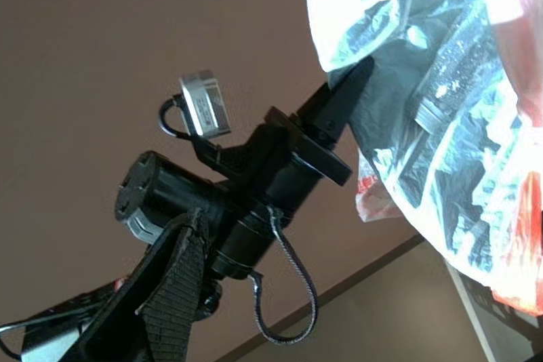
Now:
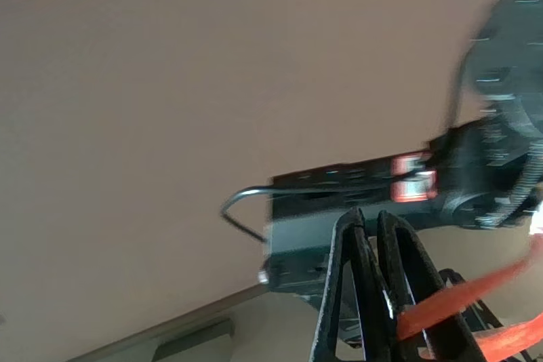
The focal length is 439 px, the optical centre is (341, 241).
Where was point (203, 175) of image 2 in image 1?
hidden
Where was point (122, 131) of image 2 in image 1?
out of view
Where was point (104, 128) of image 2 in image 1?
out of view
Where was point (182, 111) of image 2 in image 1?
[32, 266]
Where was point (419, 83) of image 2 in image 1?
hidden
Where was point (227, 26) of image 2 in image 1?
[68, 188]
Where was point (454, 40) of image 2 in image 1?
hidden
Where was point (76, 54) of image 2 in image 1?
out of view
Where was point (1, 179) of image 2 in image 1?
out of view
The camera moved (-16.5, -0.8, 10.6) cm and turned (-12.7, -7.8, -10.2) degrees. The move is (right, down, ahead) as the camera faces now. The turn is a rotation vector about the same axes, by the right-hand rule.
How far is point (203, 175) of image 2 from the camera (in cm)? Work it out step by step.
Same point in image 1: hidden, so can't triangulate
Depth by eye ≈ 74.2 cm
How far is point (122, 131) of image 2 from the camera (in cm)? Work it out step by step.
Same point in image 1: out of view, so can't triangulate
Depth by eye ≈ 68.8 cm
